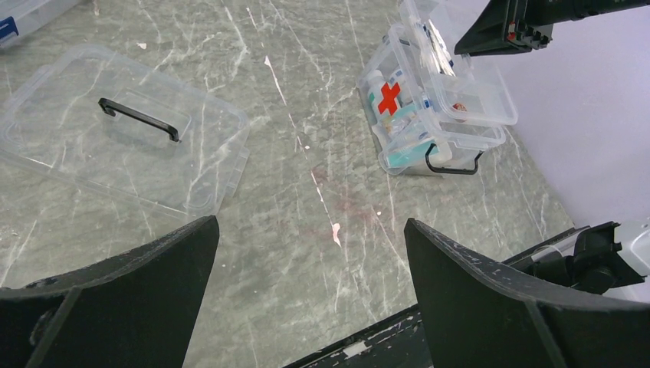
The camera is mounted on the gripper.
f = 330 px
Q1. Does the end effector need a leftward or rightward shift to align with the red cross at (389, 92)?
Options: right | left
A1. right

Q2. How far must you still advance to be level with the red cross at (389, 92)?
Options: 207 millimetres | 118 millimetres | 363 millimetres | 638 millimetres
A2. 363 millimetres

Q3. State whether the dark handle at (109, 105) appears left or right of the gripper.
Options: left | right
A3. left

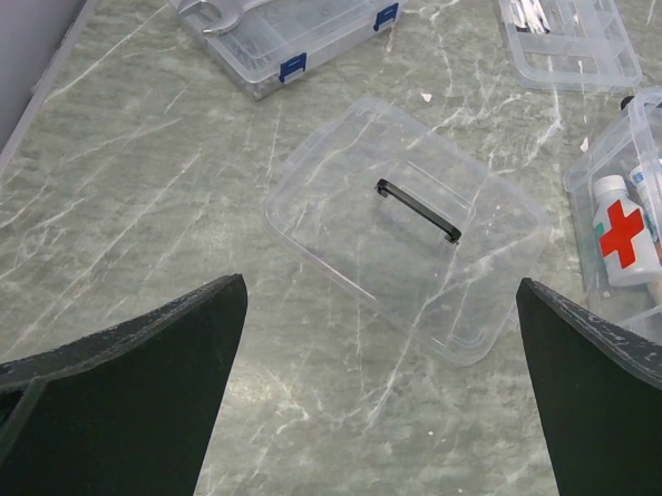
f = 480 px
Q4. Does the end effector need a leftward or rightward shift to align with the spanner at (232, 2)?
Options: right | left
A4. left

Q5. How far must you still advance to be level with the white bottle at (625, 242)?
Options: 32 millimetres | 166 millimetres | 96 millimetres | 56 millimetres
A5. 166 millimetres

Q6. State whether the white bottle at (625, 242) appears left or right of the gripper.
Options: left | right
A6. right

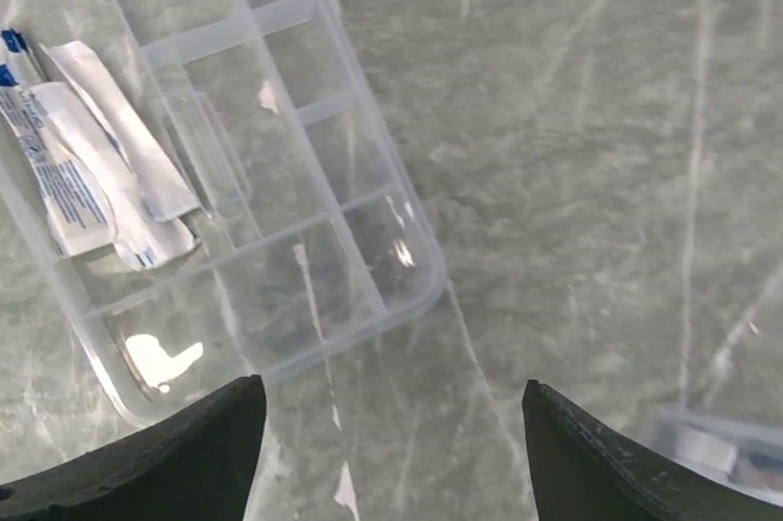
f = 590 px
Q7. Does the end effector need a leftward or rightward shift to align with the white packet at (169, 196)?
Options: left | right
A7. left

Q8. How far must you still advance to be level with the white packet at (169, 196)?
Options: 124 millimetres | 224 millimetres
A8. 124 millimetres

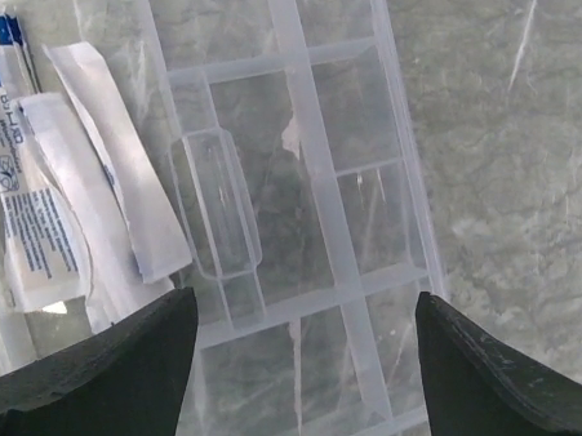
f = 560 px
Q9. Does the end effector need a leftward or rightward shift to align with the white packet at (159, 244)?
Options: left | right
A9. left

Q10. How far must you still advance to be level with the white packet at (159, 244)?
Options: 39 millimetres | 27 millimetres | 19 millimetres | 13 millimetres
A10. 39 millimetres

